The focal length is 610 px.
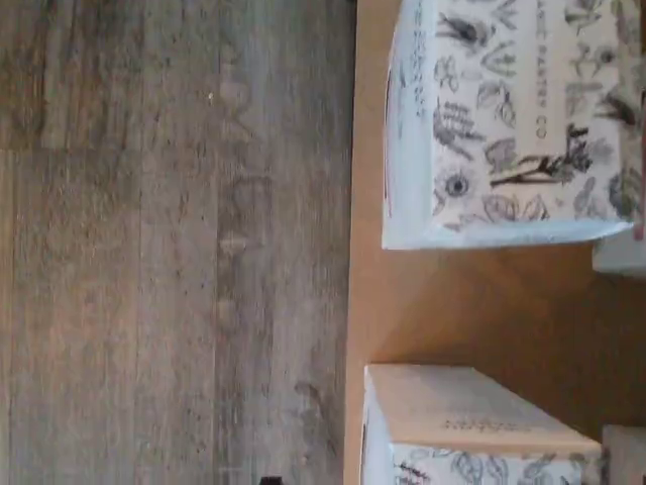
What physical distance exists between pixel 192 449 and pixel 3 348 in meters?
0.151

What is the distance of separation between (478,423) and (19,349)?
13.87 inches

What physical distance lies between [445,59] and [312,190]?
257mm

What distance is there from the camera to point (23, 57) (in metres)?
0.440

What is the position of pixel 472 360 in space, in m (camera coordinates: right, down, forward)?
(0.085, 0.064, 0.366)

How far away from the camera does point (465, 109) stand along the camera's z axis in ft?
0.614

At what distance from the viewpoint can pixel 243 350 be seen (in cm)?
43.6

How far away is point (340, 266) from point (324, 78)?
0.137 meters

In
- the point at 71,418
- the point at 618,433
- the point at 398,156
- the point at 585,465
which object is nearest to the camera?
the point at 585,465

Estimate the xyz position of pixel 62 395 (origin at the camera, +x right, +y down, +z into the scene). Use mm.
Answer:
(-190, 100, 432)

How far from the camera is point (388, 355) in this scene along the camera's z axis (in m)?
0.367

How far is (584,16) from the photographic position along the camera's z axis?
0.609 ft

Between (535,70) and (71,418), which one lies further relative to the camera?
(71,418)

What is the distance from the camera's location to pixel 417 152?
21.8cm

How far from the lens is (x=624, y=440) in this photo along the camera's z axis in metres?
0.335

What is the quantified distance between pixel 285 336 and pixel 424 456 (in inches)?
10.39

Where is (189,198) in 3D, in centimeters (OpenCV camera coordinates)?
(-10.3, -4.0, 43.8)

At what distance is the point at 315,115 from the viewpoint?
1.454ft

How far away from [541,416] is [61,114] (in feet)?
1.245

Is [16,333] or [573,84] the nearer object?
[573,84]

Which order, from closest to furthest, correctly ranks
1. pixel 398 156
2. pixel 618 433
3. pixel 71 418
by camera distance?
pixel 398 156 → pixel 618 433 → pixel 71 418

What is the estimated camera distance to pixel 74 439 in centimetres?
43.1
